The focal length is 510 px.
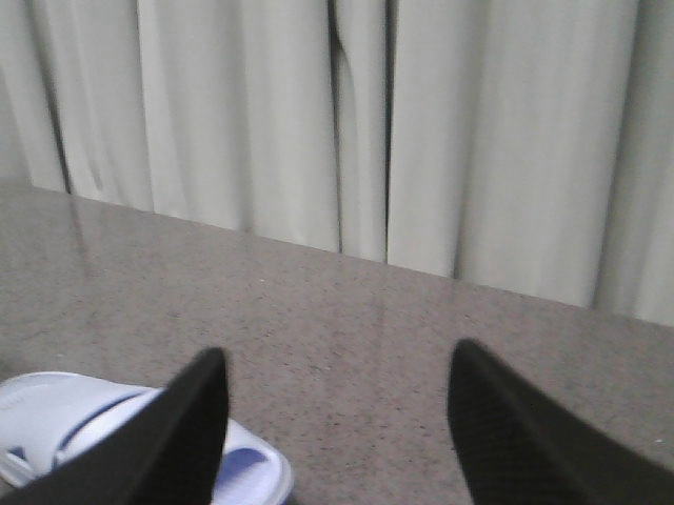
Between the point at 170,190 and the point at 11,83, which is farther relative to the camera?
the point at 11,83

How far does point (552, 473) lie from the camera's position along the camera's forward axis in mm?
66

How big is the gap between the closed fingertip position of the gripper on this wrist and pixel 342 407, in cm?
36.4

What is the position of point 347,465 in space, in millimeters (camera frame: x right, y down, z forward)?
(5, 175, 404)

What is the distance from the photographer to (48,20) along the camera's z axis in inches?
33.32

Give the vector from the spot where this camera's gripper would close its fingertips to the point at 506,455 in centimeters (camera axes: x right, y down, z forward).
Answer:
(2.6, 0.2, -3.4)

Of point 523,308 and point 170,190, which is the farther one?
point 170,190

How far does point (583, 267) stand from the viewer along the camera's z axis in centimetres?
61.0

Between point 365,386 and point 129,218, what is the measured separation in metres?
0.578

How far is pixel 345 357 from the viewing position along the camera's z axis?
53.1cm

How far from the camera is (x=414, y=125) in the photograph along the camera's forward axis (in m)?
0.636

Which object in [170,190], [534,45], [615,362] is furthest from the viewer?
[170,190]

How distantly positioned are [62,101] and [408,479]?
0.863 meters

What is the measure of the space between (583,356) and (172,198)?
0.658m

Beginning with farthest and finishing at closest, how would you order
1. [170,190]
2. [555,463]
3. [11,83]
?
[11,83]
[170,190]
[555,463]

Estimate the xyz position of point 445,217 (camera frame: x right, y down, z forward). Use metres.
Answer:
(0.136, -0.032, 0.667)

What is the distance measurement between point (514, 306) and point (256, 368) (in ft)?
1.042

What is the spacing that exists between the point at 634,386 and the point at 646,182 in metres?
0.220

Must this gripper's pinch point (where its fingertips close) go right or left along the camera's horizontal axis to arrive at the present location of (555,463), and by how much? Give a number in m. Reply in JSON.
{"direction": "right", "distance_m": 0.027}

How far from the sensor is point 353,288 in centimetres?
66.0

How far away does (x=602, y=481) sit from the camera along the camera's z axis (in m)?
0.063

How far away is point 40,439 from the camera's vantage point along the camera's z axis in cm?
31.9

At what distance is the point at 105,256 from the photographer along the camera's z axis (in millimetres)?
746

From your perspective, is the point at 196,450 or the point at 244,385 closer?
the point at 196,450

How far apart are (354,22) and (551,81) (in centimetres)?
24.2

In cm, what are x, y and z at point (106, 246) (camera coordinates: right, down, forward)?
(-34.9, 0.8, 77.2)

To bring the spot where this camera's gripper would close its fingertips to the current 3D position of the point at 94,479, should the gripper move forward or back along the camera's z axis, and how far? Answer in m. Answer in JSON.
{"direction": "back", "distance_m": 0.050}
